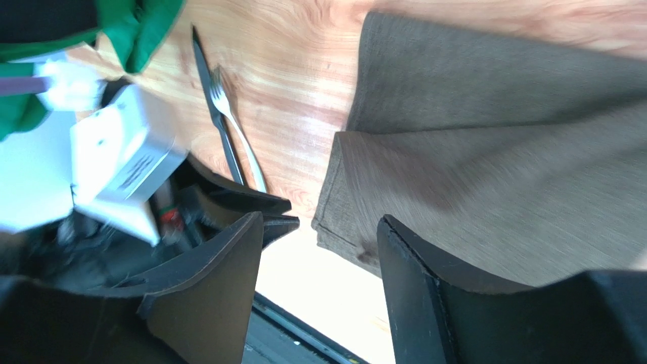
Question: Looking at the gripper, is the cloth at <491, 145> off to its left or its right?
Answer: right

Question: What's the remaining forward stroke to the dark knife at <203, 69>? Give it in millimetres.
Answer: 268 millimetres

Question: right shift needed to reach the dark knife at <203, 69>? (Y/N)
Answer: N

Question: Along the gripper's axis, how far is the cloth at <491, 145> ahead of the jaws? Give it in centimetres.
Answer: 9.7 centimetres

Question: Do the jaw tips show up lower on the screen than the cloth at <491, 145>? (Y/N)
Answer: Y

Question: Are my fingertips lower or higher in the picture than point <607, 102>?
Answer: lower

